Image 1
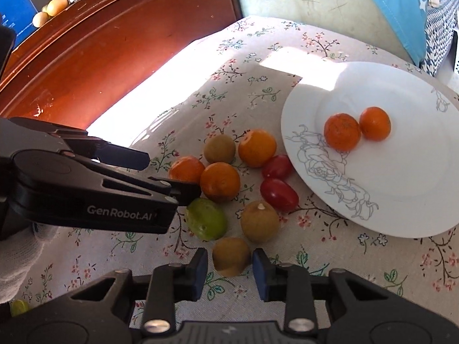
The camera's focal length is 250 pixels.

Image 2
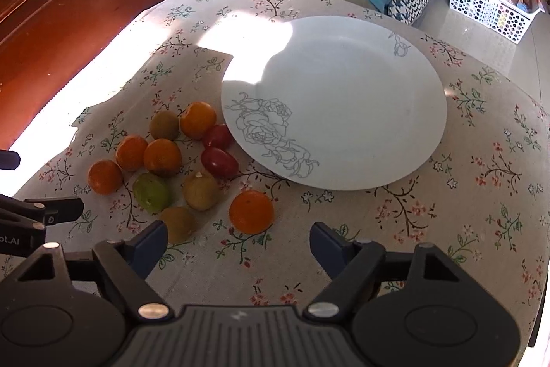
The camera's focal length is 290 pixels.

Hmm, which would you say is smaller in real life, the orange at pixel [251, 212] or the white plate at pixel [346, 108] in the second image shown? the orange
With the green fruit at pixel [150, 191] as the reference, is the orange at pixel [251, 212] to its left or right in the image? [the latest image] right
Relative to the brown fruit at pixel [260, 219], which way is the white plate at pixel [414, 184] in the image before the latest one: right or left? right
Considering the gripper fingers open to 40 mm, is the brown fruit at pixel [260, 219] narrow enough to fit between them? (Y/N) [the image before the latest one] Y
